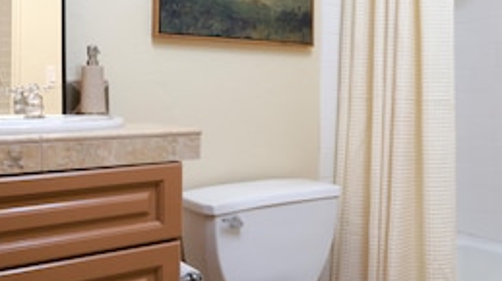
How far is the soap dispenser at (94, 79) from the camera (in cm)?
139.4
